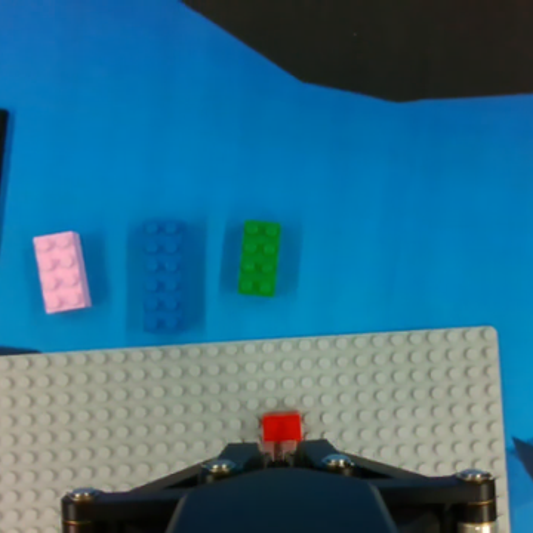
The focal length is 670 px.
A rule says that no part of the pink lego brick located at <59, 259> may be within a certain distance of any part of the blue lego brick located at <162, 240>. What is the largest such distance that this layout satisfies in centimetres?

2.1 centimetres

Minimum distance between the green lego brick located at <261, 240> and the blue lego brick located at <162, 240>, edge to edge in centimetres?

2.5 centimetres

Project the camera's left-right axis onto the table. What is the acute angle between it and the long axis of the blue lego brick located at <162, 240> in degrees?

90°

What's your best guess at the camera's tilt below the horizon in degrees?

88°

